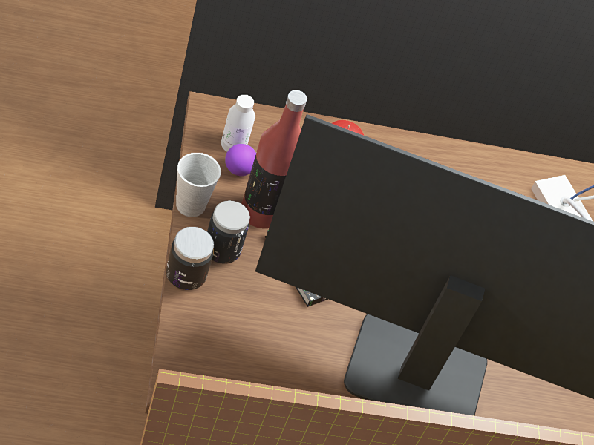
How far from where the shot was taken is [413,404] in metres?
2.102

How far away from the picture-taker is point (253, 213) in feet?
7.336

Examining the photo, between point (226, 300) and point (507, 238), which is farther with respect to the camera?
point (226, 300)

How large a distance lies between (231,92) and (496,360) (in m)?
0.943

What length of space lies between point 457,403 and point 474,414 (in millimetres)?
33

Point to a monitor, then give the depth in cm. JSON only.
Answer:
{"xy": [433, 271], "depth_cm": 193.5}

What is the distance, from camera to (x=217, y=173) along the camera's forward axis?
2.196m

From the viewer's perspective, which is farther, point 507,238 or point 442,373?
point 442,373

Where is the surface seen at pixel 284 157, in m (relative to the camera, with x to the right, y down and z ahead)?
(-0.021, -0.105, 2.111)

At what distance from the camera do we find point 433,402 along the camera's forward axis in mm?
2112

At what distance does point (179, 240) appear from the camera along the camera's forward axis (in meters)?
2.092

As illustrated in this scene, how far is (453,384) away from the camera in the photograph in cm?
214.0

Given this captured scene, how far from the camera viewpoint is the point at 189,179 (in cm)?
224.1

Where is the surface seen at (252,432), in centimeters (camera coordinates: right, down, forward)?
(-5.8, 27.7, 172.1)

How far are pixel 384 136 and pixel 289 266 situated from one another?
1.675 feet

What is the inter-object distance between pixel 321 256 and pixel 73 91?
1403 millimetres

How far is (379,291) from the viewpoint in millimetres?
2011

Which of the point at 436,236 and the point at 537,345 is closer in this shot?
the point at 436,236
